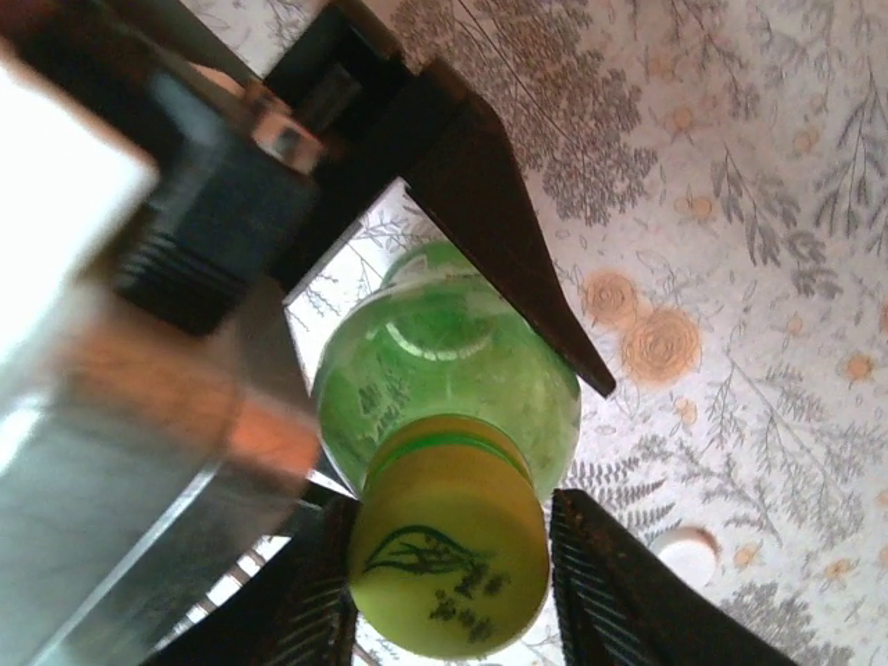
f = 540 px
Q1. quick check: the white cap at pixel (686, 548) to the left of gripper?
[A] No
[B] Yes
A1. [A] No

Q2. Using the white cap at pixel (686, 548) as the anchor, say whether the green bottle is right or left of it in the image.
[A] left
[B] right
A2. [A] left

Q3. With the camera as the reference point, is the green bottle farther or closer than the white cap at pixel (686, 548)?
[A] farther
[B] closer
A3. [B] closer

